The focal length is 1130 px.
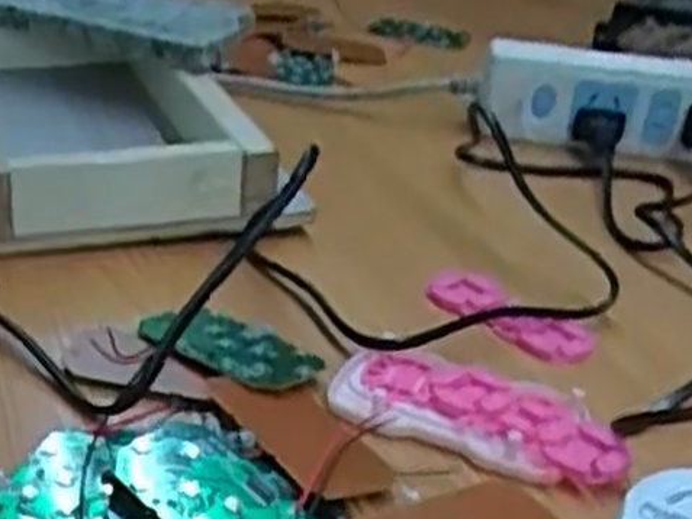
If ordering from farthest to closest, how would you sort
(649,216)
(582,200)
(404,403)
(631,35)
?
(631,35) → (582,200) → (649,216) → (404,403)

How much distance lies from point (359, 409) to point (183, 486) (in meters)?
0.093

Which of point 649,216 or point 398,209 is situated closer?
point 649,216

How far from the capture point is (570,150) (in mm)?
666

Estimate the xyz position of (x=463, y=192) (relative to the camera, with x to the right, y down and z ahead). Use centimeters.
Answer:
(6.4, -3.7, 63.8)

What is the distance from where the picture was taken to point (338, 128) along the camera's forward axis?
2.380 ft

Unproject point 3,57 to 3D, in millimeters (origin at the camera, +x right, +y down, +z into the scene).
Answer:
(-213, -126, 692)

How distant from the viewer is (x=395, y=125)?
72.0cm

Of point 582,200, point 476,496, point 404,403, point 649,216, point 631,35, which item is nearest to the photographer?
point 476,496

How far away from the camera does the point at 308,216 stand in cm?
53.5

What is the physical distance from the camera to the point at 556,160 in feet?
2.142

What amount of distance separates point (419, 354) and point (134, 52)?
0.303 meters

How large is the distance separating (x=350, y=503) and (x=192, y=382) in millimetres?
92

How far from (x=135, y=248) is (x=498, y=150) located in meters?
0.210

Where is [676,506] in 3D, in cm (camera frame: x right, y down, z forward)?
(7.6, 5.8, 27.1)

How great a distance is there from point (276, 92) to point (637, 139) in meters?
0.220

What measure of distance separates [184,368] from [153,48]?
0.281 meters

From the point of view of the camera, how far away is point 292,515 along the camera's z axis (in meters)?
0.333

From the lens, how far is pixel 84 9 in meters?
0.721

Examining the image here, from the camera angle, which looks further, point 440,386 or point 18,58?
point 18,58

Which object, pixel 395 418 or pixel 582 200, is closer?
pixel 395 418

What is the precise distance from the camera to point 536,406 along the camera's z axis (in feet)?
1.354

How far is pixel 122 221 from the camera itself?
0.503 meters
